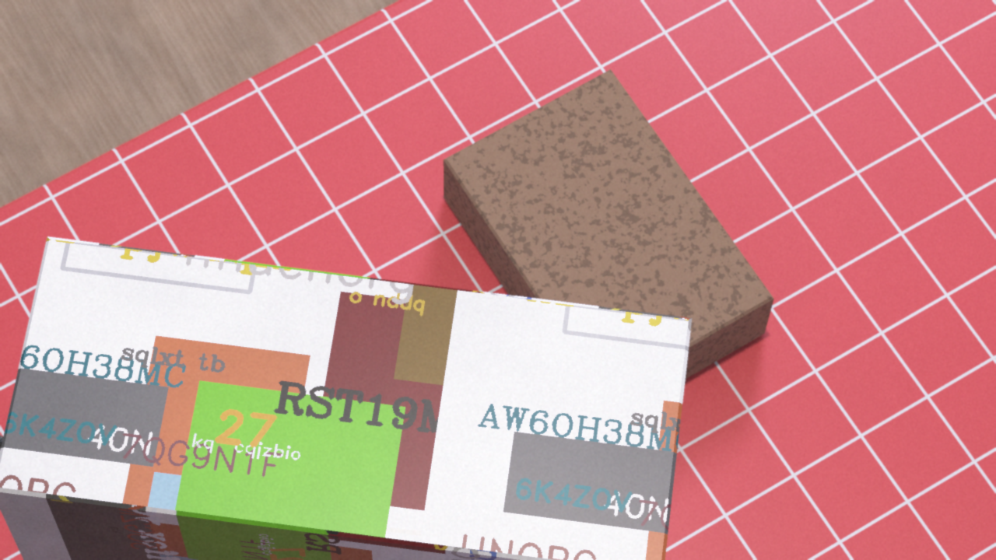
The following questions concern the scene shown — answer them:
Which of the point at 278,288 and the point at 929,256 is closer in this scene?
the point at 278,288

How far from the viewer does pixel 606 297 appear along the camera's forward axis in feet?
2.674

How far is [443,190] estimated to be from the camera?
853mm

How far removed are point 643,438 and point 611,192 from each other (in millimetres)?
248

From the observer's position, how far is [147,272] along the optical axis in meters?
0.603

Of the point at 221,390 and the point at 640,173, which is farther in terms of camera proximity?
the point at 640,173

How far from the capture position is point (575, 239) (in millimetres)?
823

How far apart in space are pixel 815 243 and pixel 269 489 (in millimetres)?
316

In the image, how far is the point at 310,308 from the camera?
0.600m

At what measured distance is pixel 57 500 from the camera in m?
0.582

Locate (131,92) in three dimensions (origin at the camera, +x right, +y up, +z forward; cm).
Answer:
(-25.1, 12.9, 185.0)

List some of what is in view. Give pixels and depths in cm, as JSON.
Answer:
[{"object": "box", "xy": [604, 220], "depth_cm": 82.5}]

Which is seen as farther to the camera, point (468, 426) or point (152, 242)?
point (152, 242)

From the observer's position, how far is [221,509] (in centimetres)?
58.0

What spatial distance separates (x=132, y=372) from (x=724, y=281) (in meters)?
0.270

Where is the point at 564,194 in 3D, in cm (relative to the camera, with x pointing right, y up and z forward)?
(2.0, 2.6, 82.9)

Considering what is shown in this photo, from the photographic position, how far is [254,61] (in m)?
1.861

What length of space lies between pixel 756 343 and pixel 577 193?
74 mm
